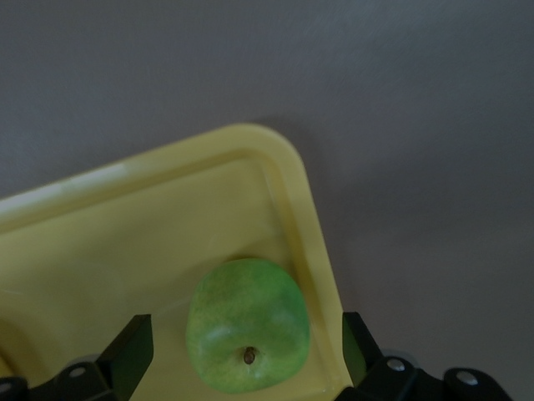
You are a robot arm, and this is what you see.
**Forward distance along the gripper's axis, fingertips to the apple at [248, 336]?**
13 mm

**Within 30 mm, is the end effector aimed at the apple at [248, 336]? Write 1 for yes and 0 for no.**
1

